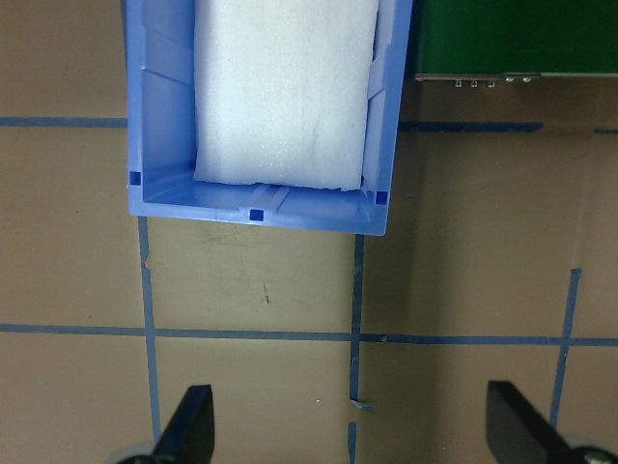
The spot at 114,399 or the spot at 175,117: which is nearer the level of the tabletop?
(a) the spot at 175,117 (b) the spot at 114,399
(b)
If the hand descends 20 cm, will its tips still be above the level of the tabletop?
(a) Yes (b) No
(a)
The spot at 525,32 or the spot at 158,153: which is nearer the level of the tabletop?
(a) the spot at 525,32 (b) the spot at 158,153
(a)
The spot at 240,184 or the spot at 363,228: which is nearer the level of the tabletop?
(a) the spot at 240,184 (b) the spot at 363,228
(a)
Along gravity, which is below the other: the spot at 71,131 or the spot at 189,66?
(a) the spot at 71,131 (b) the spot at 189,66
(a)
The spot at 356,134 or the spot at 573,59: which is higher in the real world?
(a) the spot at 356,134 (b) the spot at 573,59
(b)
